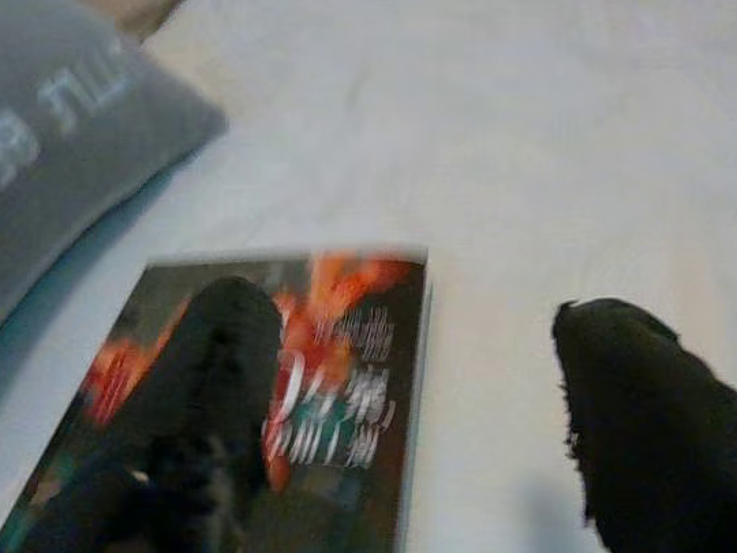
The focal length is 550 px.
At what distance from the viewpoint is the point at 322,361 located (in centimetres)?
22.8

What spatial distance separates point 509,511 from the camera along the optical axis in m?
0.196

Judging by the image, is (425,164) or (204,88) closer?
(425,164)

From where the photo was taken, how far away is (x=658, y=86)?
1.155 feet

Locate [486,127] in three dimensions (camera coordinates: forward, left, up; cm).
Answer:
(34.9, -7.5, 9.5)

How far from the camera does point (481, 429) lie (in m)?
0.217

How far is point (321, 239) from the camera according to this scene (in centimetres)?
30.2

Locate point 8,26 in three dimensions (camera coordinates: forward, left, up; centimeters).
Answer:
(28.0, 18.2, 12.7)

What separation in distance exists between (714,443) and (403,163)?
288 millimetres

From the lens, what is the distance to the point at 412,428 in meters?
0.212

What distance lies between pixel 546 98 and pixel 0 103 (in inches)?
12.20

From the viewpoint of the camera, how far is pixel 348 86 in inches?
16.10

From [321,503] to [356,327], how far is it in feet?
0.236

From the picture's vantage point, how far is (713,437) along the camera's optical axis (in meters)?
0.065

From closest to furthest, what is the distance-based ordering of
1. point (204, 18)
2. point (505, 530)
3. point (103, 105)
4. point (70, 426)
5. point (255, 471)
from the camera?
point (255, 471) < point (505, 530) < point (70, 426) < point (103, 105) < point (204, 18)

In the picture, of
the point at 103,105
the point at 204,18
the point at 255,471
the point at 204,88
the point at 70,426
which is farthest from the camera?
the point at 204,18

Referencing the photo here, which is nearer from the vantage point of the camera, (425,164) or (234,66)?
(425,164)

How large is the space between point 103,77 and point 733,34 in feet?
1.365

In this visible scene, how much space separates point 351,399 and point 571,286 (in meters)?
0.118

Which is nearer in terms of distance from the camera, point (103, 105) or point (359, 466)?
point (359, 466)

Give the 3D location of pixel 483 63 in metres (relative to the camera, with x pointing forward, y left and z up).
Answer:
(0.403, -0.085, 0.157)

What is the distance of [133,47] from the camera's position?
34.7cm

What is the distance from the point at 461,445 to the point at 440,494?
0.81 inches
